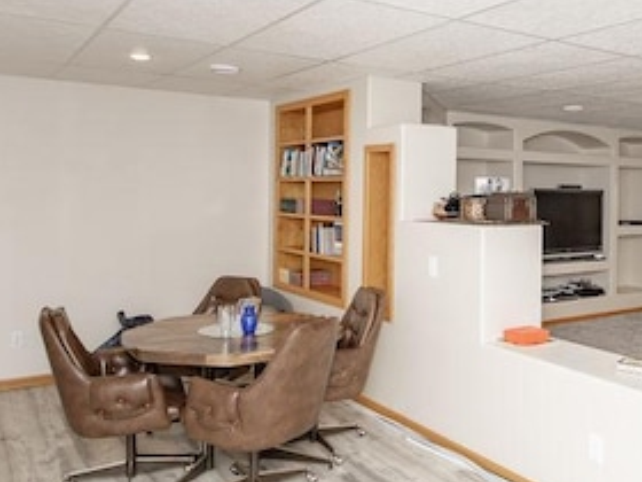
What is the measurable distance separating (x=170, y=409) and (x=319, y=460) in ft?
2.82

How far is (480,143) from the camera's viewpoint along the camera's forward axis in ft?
24.2

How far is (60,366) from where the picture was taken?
3616 mm

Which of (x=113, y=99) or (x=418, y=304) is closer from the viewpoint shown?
(x=418, y=304)

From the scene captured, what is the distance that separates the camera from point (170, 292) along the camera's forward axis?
6.06 metres

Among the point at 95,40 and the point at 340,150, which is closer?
the point at 95,40

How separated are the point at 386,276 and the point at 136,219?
2.32 metres

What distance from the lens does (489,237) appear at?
3709 millimetres

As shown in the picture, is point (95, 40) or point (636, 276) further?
point (636, 276)

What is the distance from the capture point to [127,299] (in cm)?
591

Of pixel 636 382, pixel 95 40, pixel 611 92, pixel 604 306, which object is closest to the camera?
pixel 636 382

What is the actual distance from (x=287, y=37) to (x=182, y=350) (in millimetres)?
1713

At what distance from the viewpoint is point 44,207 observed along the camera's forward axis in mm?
5597

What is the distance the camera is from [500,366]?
11.9 feet

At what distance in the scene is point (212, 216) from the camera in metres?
6.13

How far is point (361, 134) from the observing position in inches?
187

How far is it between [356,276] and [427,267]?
80 centimetres

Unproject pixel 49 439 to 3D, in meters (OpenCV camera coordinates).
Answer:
(-1.61, 1.19, 4.55)

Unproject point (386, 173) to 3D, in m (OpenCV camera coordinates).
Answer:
(0.47, -0.47, 4.63)

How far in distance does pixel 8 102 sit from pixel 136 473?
3047 mm

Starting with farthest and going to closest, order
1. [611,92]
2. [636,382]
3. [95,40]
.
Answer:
[611,92] → [95,40] → [636,382]

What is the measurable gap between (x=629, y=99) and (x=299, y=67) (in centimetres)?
290

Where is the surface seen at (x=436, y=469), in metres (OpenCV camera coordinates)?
(0.67, 1.28, 3.83)
